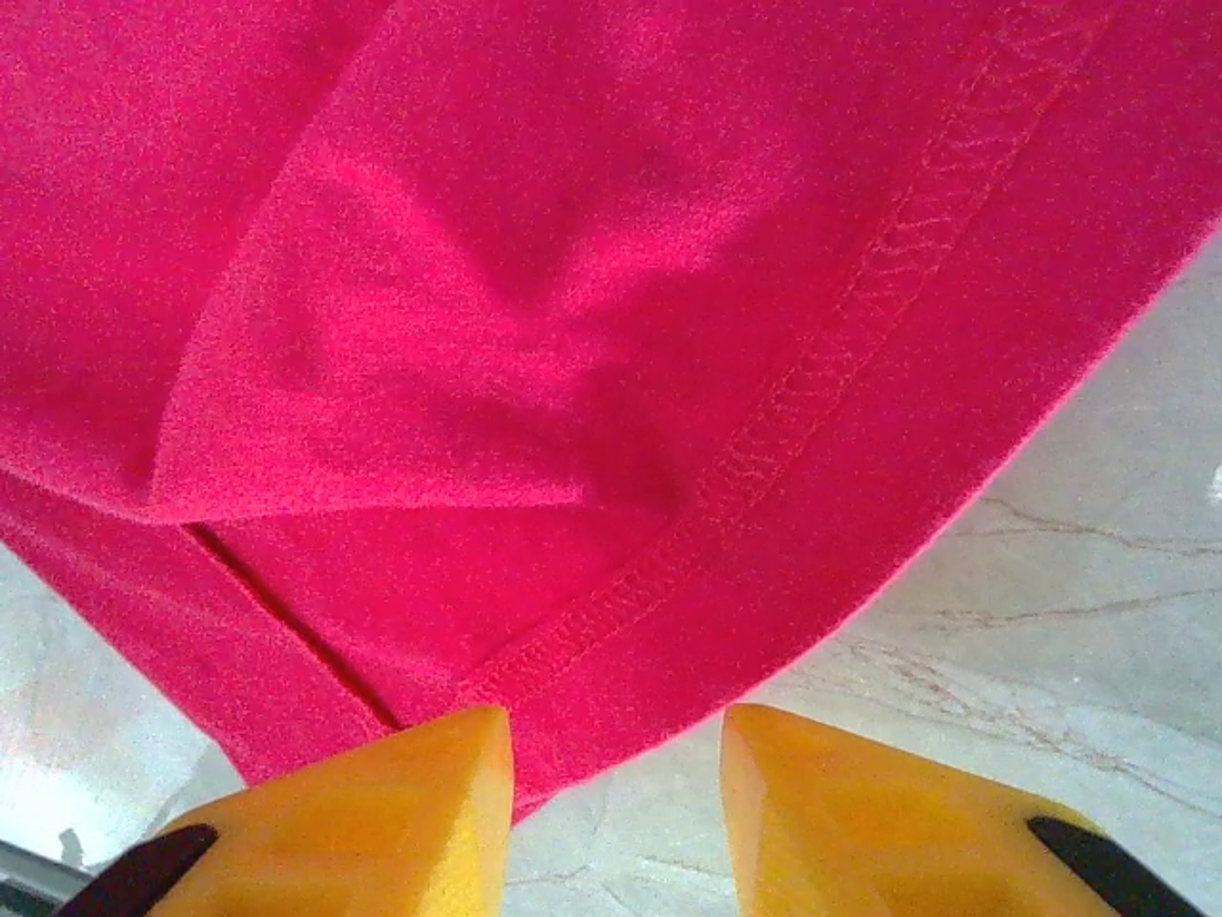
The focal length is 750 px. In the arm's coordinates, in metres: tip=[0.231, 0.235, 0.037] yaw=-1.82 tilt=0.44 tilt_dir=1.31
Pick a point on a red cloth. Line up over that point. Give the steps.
Red cloth: pixel (527, 354)
Going straight down, the gripper lands at: (668, 652)
Error right in the picture ≈ -0.017 m
Error up in the picture ≈ 0.044 m
Picture right, in the arm's axes = (cos(yaw), sin(yaw)) = (cos(-1.82), sin(-1.82)) = (-0.247, -0.969)
Picture up, in the arm's axes = (-sin(yaw), cos(yaw)) = (0.969, -0.247)
Move = error right · picture right + error up · picture up = -0.017 · (-0.247, -0.969) + 0.044 · (0.969, -0.247) = (0.047, 0.006) m
Goal = tip + move = (0.231, 0.235) + (0.047, 0.006) = (0.278, 0.241) m
Length of the move = √(0.047² + 0.006²) = 0.047 m
Lined up already (within 0.02 m)? 0.047 ≥ 0.02, so no
